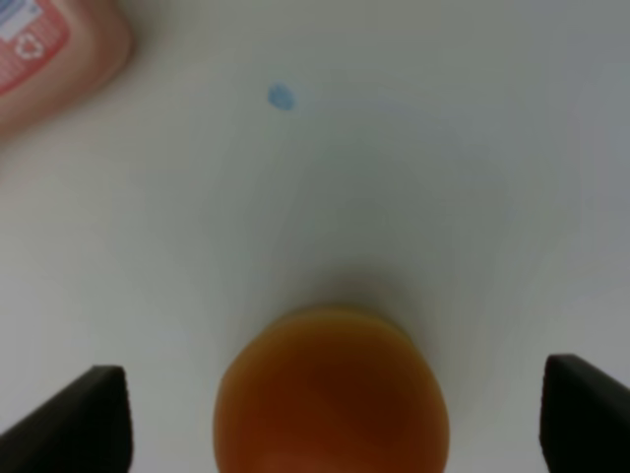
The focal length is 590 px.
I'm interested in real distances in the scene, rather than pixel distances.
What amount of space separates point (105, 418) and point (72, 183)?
9.5 centimetres

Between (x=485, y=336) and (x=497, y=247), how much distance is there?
30 millimetres

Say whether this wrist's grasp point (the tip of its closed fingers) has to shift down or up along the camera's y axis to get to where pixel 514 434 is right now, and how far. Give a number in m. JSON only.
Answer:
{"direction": "down", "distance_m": 0.035}

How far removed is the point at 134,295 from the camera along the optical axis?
191 mm

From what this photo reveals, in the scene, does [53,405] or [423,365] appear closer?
[53,405]

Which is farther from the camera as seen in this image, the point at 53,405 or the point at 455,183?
the point at 455,183

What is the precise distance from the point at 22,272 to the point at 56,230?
1.8 centimetres

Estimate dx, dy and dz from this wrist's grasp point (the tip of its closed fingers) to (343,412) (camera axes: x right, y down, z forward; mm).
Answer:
(3, 14, 34)

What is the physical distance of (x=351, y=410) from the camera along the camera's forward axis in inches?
6.06

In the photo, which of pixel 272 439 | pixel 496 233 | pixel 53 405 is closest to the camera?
pixel 53 405

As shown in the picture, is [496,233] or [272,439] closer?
[272,439]

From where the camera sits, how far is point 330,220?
187 millimetres

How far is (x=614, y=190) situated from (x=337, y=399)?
0.357 ft

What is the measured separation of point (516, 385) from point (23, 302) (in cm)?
16.3

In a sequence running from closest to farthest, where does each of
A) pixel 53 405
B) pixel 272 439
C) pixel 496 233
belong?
pixel 53 405 < pixel 272 439 < pixel 496 233

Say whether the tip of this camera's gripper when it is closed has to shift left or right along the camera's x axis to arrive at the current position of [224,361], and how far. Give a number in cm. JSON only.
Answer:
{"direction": "left", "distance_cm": 3.4}

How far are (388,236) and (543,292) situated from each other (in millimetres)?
54

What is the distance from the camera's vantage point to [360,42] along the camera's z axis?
0.177 metres

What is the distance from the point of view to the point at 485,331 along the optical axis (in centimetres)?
19.5

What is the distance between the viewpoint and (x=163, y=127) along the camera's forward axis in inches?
7.11

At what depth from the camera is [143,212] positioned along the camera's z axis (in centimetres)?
18.6

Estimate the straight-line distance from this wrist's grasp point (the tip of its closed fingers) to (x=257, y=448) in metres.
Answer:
0.044

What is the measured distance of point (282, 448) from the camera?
0.151 m

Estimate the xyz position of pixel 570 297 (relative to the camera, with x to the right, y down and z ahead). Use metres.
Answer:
(0.082, 0.018, 0.193)

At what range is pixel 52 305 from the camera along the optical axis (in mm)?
192

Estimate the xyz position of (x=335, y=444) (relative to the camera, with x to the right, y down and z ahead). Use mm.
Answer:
(5, 52, 150)

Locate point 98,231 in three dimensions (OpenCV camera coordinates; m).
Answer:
(-0.067, -0.003, 0.187)
